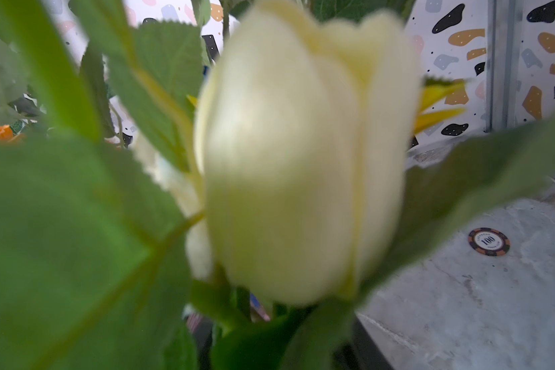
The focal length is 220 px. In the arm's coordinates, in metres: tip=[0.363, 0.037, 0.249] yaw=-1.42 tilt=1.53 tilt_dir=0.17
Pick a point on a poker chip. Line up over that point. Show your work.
Poker chip: at (489, 241)
Going straight down, the gripper lands: below the picture
Offset right in the picture ≈ 0.194 m
Offset up in the picture ≈ 0.155 m
Picture right, in the arm's axes = (cos(yaw), sin(yaw)) = (cos(-1.42), sin(-1.42)) = (0.150, -0.989)
Picture up, in the arm's axes = (-sin(yaw), cos(yaw)) = (0.989, 0.150)
Move = offset right × picture right + offset up × picture up = 0.194 × (0.150, -0.989) + 0.155 × (0.989, 0.150) = (0.182, -0.169) m
New position = tip + move = (0.363, 0.037) + (0.182, -0.169) = (0.545, -0.132) m
Distance to move = √(0.182² + (-0.169)²) = 0.248 m
Already lined up (within 0.02 m)? 0.248 ≥ 0.02, so no
